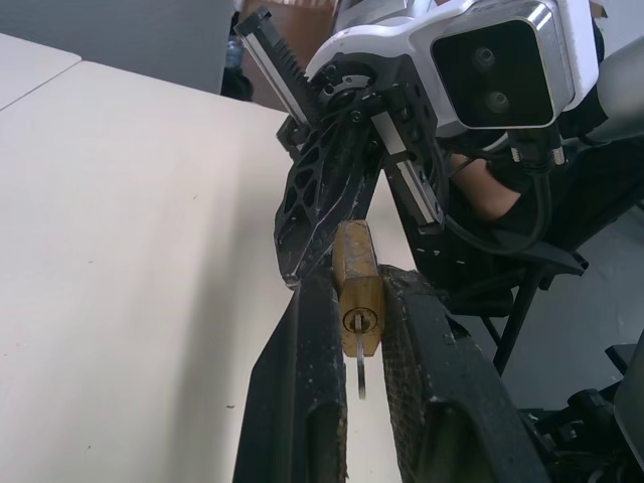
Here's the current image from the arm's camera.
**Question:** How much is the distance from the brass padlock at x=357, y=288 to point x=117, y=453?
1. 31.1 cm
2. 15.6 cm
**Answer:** 2

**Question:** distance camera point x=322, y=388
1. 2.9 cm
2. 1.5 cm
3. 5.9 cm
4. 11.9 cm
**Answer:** 3

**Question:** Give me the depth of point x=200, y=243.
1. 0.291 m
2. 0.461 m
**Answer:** 1

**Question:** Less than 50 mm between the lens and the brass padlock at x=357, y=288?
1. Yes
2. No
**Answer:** 2

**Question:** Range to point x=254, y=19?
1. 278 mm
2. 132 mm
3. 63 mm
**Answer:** 2

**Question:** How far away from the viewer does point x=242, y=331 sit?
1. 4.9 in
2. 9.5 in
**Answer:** 2

